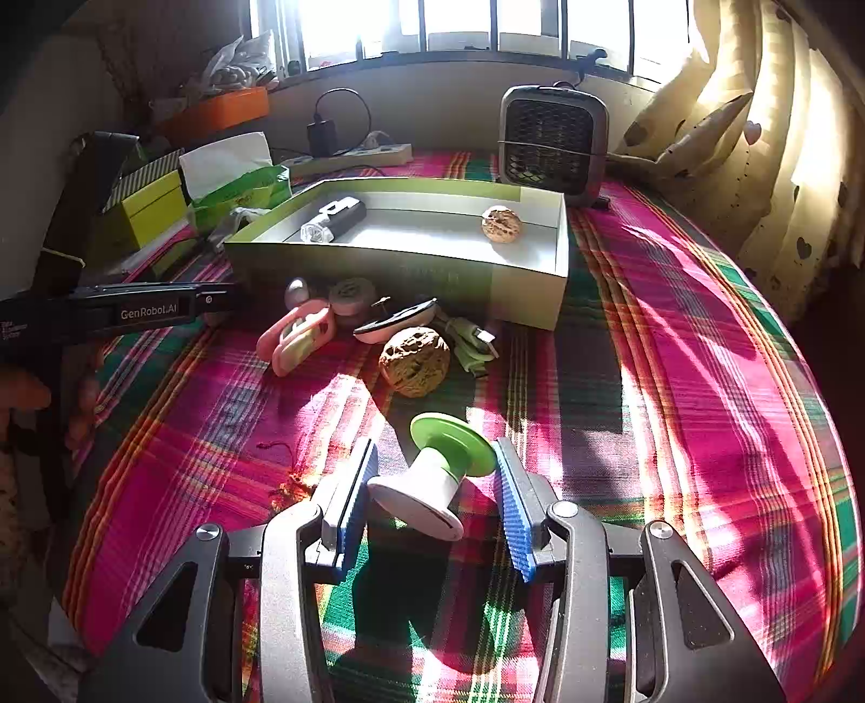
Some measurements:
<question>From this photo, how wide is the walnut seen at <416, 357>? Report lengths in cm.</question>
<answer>3.0 centimeters</answer>
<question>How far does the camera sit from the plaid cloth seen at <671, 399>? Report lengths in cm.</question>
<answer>13.8 centimeters</answer>
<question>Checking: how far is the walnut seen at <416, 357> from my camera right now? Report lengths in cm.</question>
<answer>13.6 centimeters</answer>
